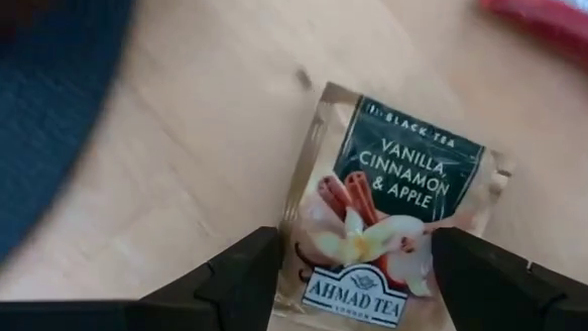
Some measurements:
Can you tell how far the pale sachet at (388, 222) is from the camera?
Options: 5.7 cm | 10.0 cm | 29.8 cm | 17.2 cm
-> 10.0 cm
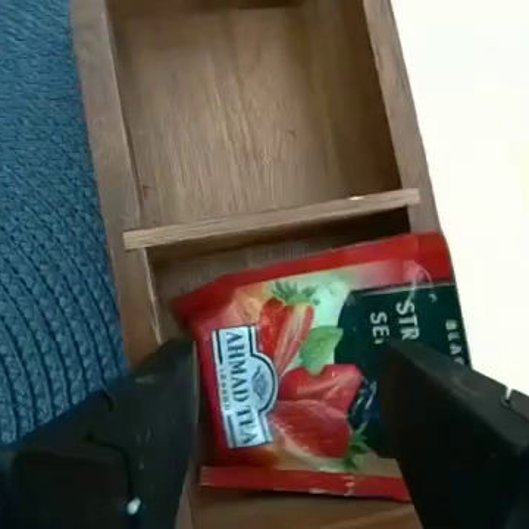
Can you tell how far the red strawberry tea sachet at (324, 373) is from the camera?
Options: 28.4 cm | 57.9 cm | 13.9 cm | 118.2 cm
-> 13.9 cm
